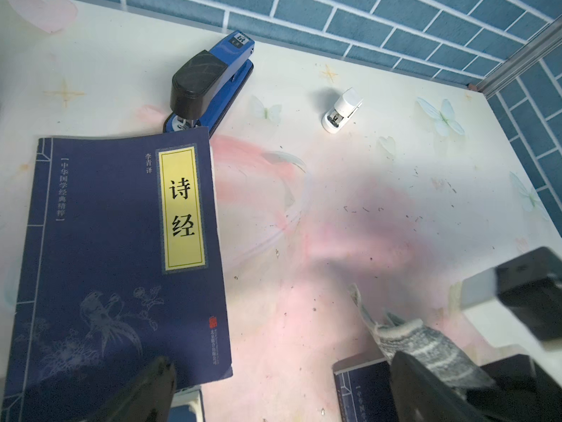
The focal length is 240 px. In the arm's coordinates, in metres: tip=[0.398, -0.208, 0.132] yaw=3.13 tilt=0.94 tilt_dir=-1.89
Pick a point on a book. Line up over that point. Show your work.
Book: at (121, 293)
Going straight down, the gripper lands at: (233, 347)
Gap right in the image ≈ -0.080 m
Gap up in the image ≈ 0.034 m
Image right, in the arm's axes = (cos(yaw), sin(yaw)) = (cos(3.13), sin(3.13)) = (-1.000, 0.012)
Image up, in the arm's axes = (-sin(yaw), cos(yaw)) = (-0.012, -1.000)
Move = gap right × image right + gap up × image up = -0.080 × (-1.000, 0.012) + 0.034 × (-0.012, -1.000) = (0.080, -0.035) m
New position = tip + move = (0.398, -0.208) + (0.080, -0.035) = (0.478, -0.243) m
Length of the move = √(0.080² + (-0.035)²) = 0.087 m
Already lined up (within 0.02 m)? 0.087 ≥ 0.02, so no
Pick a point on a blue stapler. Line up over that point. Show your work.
Blue stapler: at (207, 83)
Going straight down, the gripper lands at: (233, 347)
Gap right in the image ≈ -0.044 m
Gap up in the image ≈ 0.187 m
Image right, in the arm's axes = (cos(yaw), sin(yaw)) = (cos(3.13), sin(3.13)) = (-1.000, 0.012)
Image up, in the arm's axes = (-sin(yaw), cos(yaw)) = (-0.012, -1.000)
Move = gap right × image right + gap up × image up = -0.044 × (-1.000, 0.012) + 0.187 × (-0.012, -1.000) = (0.042, -0.188) m
New position = tip + move = (0.398, -0.208) + (0.042, -0.188) = (0.440, -0.396) m
Length of the move = √(0.042² + (-0.188)²) = 0.193 m
Already lined up (within 0.02 m)? 0.193 ≥ 0.02, so no
